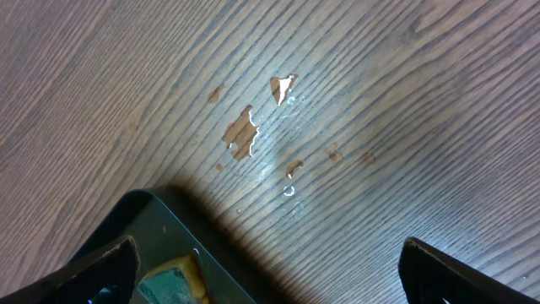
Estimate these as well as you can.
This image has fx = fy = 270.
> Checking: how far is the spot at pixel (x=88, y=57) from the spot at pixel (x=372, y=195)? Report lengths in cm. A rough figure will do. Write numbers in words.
Twenty-nine centimetres.
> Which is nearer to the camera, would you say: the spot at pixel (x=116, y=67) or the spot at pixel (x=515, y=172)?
The spot at pixel (x=515, y=172).
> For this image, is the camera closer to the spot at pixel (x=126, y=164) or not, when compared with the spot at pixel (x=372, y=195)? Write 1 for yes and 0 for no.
0
